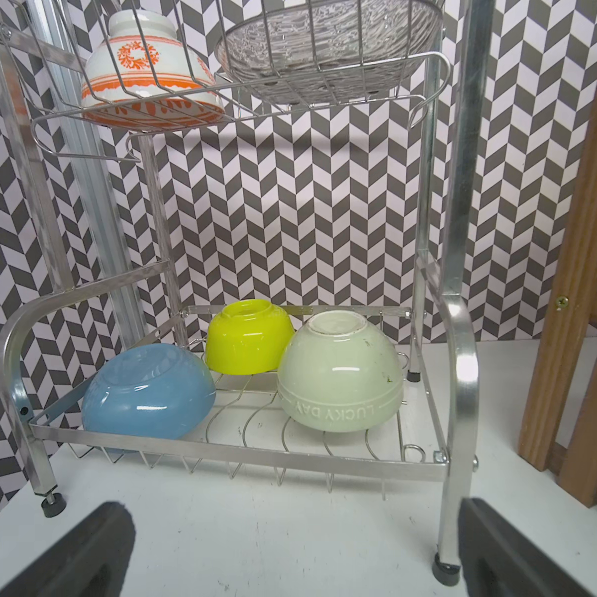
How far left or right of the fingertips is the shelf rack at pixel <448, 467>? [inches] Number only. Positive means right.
4.2
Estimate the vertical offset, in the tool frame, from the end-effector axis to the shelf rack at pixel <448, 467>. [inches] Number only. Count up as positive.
-2.9
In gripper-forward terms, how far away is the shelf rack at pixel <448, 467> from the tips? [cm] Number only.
7.3
